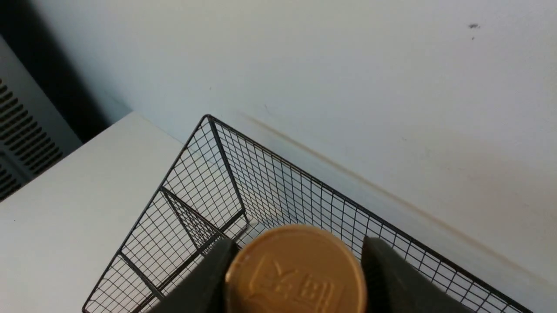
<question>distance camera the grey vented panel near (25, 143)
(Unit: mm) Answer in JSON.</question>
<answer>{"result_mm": 869}</answer>
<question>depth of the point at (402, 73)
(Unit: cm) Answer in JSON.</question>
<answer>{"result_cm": 28.0}</answer>
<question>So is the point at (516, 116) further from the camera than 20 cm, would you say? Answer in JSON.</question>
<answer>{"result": true}</answer>
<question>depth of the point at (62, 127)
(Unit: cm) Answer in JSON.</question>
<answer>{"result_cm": 93.2}</answer>
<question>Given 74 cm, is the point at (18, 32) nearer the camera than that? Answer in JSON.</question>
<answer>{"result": false}</answer>
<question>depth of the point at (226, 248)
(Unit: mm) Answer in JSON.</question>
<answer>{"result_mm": 106}</answer>
